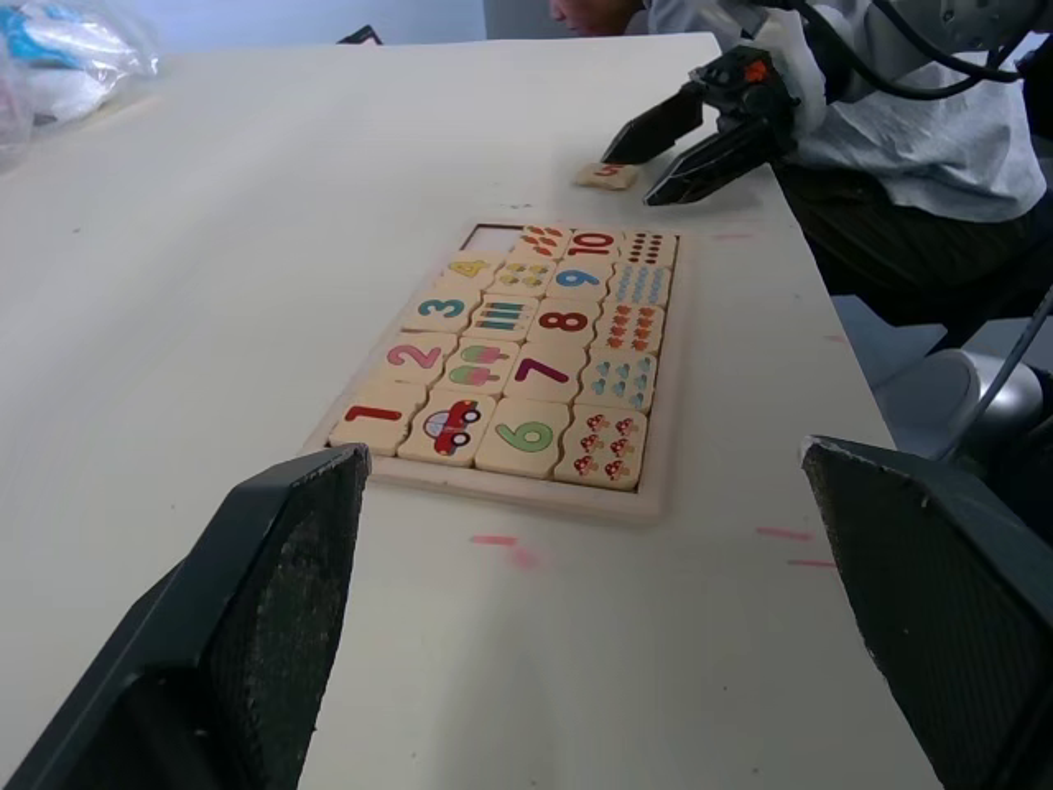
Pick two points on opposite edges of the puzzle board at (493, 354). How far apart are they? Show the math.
Real size ~ 12.6 cm
Endpoints: (380, 340), (677, 379)
Apparent size = sqrt((677 - 380)**2 + (379 - 340)**2) = 300 px
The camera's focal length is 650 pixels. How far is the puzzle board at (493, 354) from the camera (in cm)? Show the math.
Distance from the camera = focal length * real size / apparent size = 650 * 12.6 / 300 = 27.3 cm
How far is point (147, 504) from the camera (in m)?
0.22
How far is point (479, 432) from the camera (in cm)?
23.2
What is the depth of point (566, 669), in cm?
16.7
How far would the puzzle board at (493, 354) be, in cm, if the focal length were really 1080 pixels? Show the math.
Distance from the camera = focal length * real size / apparent size = 1080 * 12.6 / 300 = 45.4 cm
